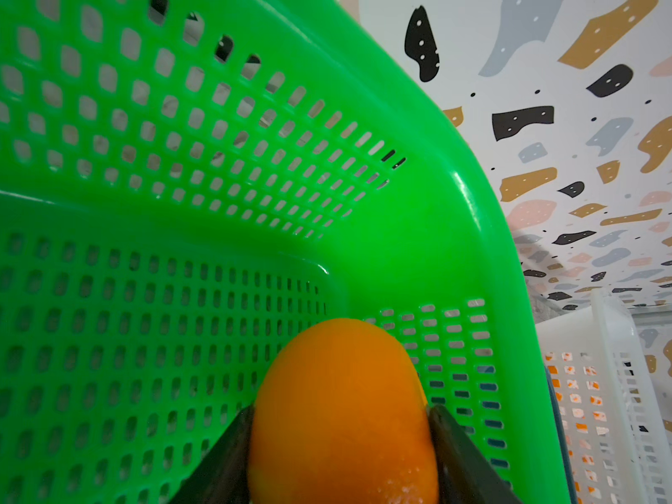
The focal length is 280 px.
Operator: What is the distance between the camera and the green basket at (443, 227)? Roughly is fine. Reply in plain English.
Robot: In this image, the depth of the green basket at (443, 227) is roughly 12 cm.
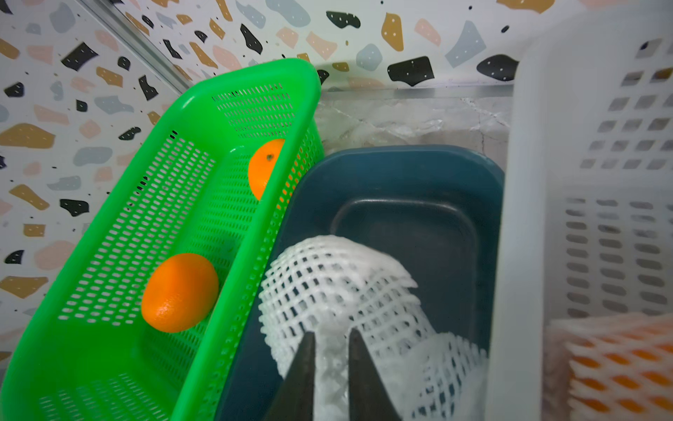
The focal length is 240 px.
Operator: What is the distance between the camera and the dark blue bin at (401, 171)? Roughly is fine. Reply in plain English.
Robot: In this image, the depth of the dark blue bin at (401, 171) is roughly 20 cm.
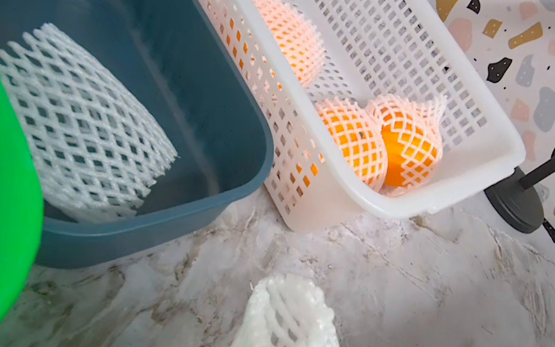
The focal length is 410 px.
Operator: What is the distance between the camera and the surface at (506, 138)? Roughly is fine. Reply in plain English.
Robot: In this image, the depth of the surface at (506, 138) is roughly 37 cm.
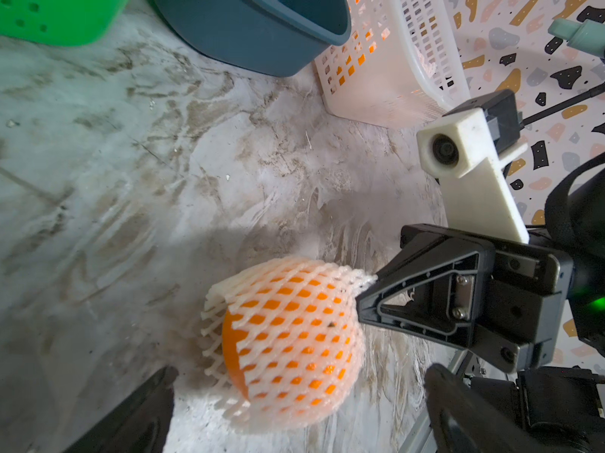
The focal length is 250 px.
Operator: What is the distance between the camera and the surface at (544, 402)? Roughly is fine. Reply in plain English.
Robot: In this image, the depth of the surface at (544, 402) is roughly 30 cm.
